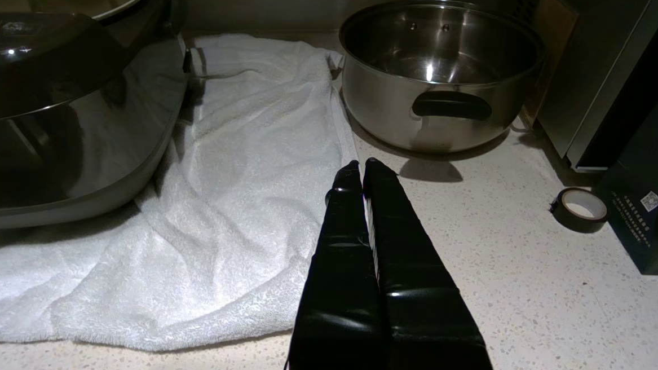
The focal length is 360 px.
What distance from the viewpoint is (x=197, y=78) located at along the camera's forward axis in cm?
56.9

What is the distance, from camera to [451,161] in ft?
1.441

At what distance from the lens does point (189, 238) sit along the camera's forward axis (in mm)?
365

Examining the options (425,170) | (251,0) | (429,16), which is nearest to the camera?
(425,170)

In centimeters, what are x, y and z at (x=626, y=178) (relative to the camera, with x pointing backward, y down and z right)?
(-34.7, -0.6, 29.2)

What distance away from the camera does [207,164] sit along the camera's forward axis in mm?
444

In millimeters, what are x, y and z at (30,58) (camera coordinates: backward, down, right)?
(-258, -88, -207)

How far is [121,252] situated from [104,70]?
6.60 inches

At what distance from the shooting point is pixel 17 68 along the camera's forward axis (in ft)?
0.833

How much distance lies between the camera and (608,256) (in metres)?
0.343

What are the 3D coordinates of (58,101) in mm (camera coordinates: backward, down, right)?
(-276, -62, -202)

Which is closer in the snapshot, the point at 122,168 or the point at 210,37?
the point at 122,168

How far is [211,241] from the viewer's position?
0.362m

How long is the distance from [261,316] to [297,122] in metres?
0.284

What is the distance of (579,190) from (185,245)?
40.6 cm

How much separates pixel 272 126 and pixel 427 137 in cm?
21.2

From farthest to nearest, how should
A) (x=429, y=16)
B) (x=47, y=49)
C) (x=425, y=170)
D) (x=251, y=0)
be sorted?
(x=251, y=0), (x=429, y=16), (x=425, y=170), (x=47, y=49)

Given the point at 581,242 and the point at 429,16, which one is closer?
the point at 581,242

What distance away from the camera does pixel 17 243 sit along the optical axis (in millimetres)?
356

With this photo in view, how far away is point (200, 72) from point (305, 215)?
1.111 ft

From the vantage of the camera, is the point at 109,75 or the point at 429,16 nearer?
the point at 109,75

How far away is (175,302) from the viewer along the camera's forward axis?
1.036ft

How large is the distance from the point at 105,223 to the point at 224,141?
166 millimetres
